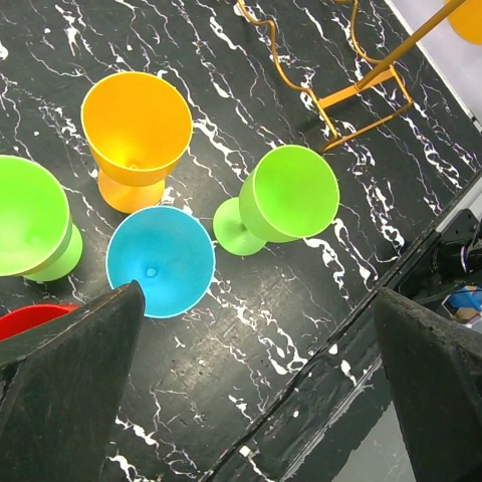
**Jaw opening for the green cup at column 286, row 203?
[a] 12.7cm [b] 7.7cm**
b

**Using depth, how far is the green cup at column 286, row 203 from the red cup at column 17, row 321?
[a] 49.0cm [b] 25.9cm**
b

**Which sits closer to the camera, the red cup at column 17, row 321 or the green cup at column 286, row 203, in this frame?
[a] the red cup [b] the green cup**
a

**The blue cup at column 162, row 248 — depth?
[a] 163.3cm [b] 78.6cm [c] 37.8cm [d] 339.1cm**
c

